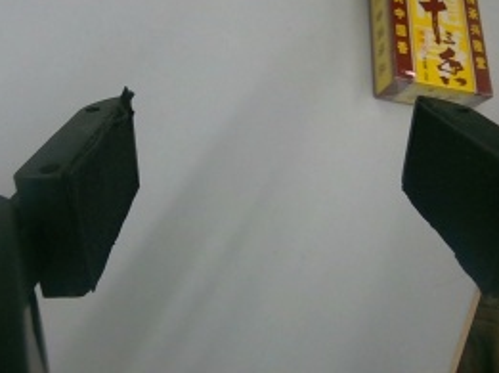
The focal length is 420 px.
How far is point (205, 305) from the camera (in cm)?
17.6
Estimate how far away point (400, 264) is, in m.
0.202
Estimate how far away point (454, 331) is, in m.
0.197
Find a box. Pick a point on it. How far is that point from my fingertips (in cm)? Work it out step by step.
Where the fingertips would meet: at (263, 125), depth ≈ 10.8 cm
Box: at (429, 48), depth ≈ 22.3 cm
Forward = object depth − fingertip depth = 22.3 − 10.8 = 11.5 cm
Right of the fingertips ≈ 9.5 cm
Down from the fingertips ≈ -4.7 cm
Distance = √(forward² + right² + down²) = √(11.5² + 9.5² + (-4.7)²) = 15.6 cm
